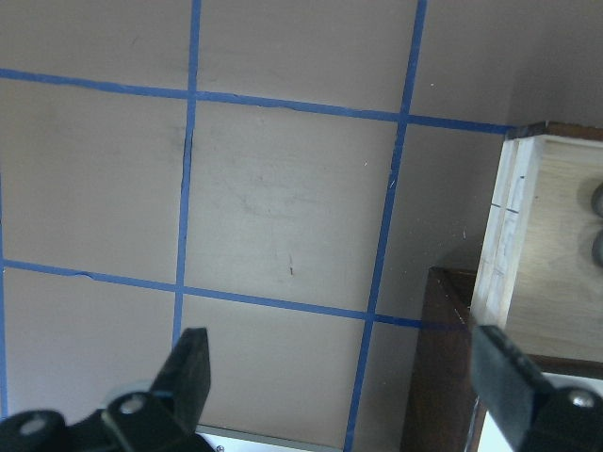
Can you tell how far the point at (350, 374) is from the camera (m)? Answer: 0.529
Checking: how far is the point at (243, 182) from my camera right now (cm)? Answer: 50.4
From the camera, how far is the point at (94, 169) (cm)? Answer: 51.8
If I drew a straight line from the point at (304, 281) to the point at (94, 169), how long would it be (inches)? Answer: 11.2
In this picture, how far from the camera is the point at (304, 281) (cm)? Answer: 51.6
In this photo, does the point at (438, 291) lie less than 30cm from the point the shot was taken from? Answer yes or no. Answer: No.
